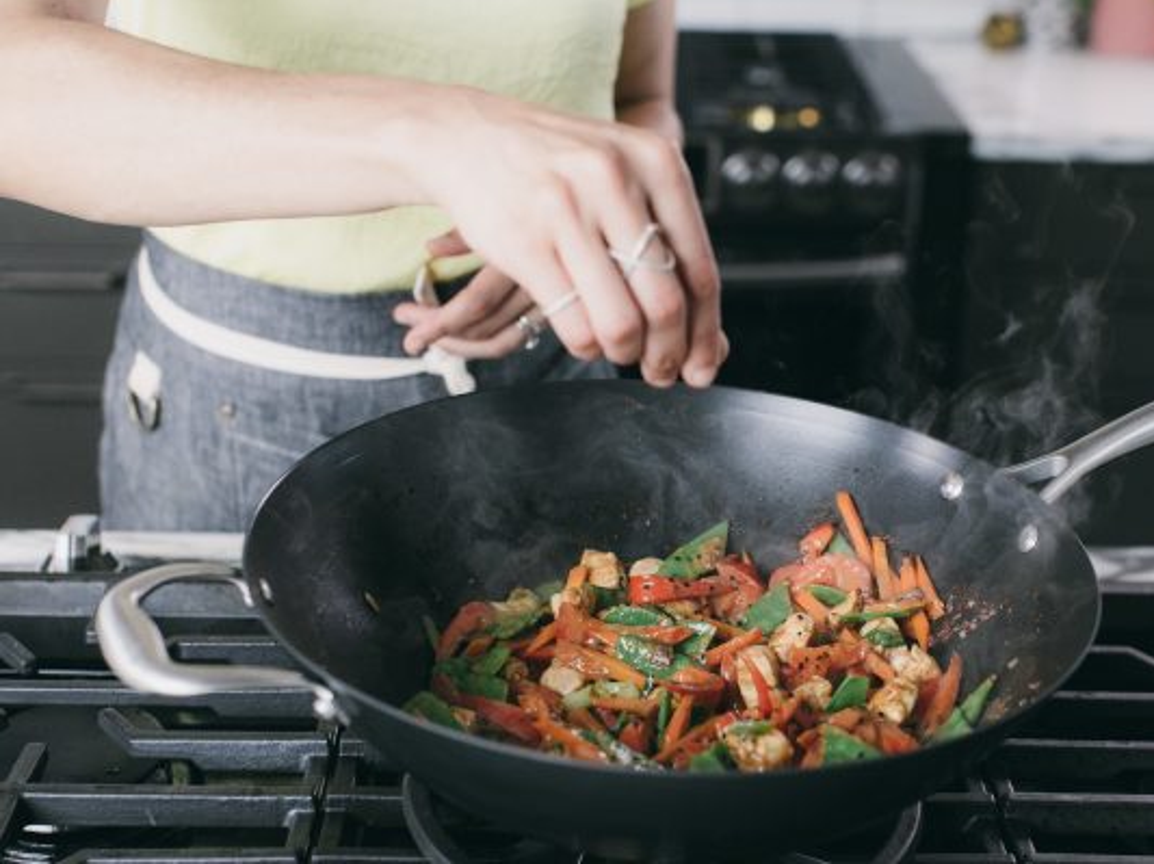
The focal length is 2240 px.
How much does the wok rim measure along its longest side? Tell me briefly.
close to 32.4 centimetres
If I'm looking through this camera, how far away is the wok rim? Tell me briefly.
Roughly 82.6 centimetres.
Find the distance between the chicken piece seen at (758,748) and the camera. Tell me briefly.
The depth is 94.0 centimetres.
